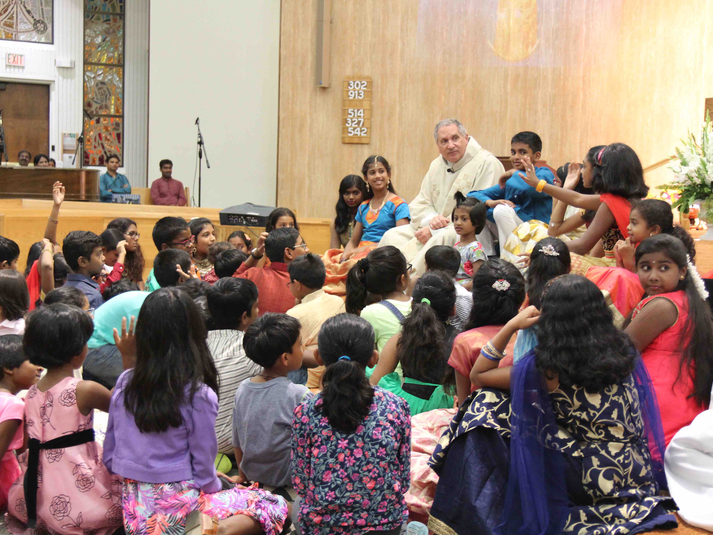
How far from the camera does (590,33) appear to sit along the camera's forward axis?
8.89 m

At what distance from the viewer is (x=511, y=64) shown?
29.9 ft

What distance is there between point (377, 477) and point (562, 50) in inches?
310

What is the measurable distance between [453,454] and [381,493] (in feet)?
0.95

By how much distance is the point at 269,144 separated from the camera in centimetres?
1034

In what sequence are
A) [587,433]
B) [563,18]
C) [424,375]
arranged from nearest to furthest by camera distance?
[587,433] < [424,375] < [563,18]

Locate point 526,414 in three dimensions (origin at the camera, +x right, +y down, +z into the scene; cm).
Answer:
(52, 45, 225)

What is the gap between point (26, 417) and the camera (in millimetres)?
2436

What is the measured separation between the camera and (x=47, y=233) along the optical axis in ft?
15.2

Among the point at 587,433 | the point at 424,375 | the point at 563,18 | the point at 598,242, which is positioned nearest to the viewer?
the point at 587,433

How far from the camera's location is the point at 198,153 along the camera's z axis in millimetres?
10403

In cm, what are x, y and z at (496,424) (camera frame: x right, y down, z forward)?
(44, 49, 234)

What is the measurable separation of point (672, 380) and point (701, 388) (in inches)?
4.0

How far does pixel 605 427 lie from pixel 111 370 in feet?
6.85

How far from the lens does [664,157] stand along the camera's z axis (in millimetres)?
8493

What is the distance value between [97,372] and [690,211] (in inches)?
158

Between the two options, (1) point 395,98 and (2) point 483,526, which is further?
(1) point 395,98

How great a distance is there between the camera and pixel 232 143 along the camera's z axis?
1053 cm

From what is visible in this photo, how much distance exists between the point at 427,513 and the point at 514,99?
7401mm

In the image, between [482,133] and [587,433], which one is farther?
[482,133]

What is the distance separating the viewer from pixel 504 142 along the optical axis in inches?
360

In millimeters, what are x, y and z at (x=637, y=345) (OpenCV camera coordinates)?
(1014, 280, 2685)

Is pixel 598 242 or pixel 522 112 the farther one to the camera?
pixel 522 112
